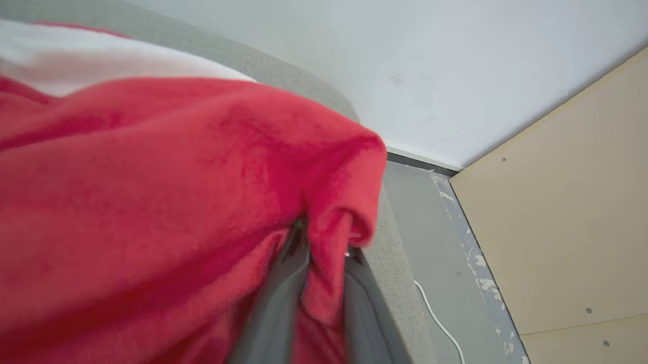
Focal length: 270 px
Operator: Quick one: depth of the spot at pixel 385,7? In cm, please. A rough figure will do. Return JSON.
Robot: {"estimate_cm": 50}
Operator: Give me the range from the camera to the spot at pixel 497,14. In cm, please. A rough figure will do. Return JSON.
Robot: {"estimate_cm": 54}
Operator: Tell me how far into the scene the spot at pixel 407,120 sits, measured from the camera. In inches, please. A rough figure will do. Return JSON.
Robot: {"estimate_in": 30}
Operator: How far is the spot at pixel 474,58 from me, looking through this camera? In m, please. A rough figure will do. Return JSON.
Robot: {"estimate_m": 0.62}
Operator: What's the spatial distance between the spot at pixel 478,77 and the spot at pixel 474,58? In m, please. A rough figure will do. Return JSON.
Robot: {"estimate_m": 0.07}
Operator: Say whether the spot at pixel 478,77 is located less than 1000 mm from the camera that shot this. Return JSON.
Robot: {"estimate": true}
